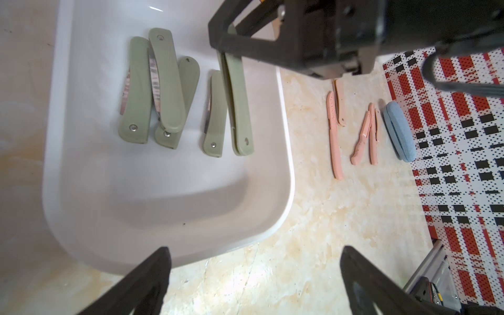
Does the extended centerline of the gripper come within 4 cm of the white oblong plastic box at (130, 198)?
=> no
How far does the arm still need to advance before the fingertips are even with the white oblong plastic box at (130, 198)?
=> 57 mm
